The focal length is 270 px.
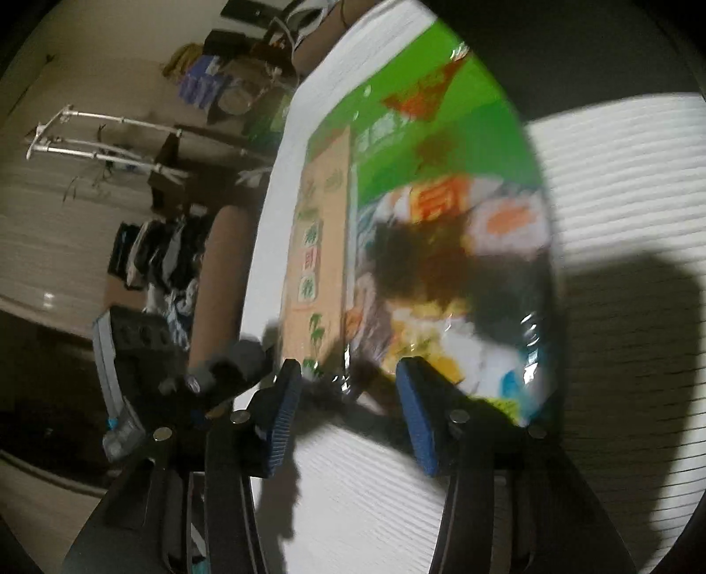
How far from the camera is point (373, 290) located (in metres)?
0.156

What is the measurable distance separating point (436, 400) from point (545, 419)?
0.151ft

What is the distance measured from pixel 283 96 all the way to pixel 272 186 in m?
0.960

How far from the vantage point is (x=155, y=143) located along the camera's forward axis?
0.989m

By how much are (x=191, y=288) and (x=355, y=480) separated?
0.885 m

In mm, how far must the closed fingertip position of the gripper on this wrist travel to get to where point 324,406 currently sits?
64

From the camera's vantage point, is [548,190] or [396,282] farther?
[396,282]

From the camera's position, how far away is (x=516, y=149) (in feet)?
0.301

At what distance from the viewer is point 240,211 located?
0.840m

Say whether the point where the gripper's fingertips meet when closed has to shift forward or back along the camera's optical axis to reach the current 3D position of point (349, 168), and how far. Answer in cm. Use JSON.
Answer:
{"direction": "forward", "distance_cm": 7.1}

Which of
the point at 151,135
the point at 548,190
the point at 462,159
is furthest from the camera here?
the point at 151,135

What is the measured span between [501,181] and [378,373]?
0.114 metres

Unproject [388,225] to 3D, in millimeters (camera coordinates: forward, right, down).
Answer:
(155, 24, -39)

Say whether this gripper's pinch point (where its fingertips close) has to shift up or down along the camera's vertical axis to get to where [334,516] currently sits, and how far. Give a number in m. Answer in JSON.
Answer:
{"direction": "down", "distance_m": 0.127}

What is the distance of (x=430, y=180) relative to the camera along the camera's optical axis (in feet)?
0.431

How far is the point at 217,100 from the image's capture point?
1.220 meters

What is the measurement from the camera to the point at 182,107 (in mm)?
1250

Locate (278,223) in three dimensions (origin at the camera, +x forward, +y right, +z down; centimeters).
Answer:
(32.2, -8.5, -8.5)

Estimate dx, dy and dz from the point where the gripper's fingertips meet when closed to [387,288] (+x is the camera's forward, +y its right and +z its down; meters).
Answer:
(0.020, 0.021, -0.039)

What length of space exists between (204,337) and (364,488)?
2.580 ft

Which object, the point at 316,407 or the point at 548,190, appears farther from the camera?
the point at 316,407

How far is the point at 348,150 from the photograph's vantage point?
205 mm

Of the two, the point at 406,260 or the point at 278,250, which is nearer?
the point at 406,260

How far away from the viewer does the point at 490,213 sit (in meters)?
0.102

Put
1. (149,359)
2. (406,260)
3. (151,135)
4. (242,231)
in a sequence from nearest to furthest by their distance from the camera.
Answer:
(406,260) → (149,359) → (242,231) → (151,135)

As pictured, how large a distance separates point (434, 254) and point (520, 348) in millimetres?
60

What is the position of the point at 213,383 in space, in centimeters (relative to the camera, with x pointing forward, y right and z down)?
(12.9, -7.3, 4.9)
